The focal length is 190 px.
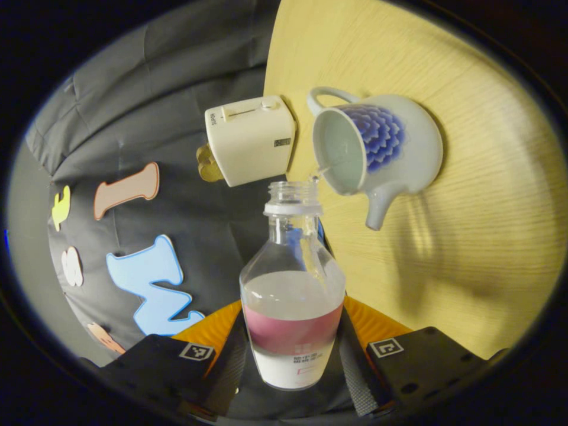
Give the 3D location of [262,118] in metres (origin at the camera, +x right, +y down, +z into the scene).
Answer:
(-0.038, -0.192, 0.298)

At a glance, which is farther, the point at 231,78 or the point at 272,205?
the point at 231,78

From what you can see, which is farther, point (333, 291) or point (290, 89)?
point (290, 89)

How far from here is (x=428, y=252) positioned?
14.7cm

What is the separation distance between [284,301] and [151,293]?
1.884 ft

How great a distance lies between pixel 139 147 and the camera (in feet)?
1.637

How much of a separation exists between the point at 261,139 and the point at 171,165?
0.373 meters

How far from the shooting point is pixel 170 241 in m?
0.462

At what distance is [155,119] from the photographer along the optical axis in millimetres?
494

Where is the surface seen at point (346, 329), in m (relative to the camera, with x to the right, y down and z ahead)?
(0.036, 0.076, 0.085)

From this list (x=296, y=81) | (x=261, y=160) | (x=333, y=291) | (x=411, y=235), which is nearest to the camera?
(x=333, y=291)

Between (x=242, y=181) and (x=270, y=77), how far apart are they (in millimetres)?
317

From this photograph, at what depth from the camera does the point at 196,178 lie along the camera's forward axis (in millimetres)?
507

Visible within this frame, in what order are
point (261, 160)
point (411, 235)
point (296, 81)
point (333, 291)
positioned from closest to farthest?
point (333, 291) → point (411, 235) → point (296, 81) → point (261, 160)

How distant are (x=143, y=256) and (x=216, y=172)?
0.367 m

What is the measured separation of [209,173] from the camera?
41.1 centimetres

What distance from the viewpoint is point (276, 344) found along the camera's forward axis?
8.4 centimetres

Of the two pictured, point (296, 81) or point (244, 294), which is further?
point (296, 81)

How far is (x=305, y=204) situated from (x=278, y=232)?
0.072 ft

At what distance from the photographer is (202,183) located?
1.662 ft

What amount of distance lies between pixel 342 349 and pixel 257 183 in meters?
0.506

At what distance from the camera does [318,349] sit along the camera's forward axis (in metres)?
0.086

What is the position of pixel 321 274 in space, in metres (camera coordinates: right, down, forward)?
(0.019, 0.036, 0.091)
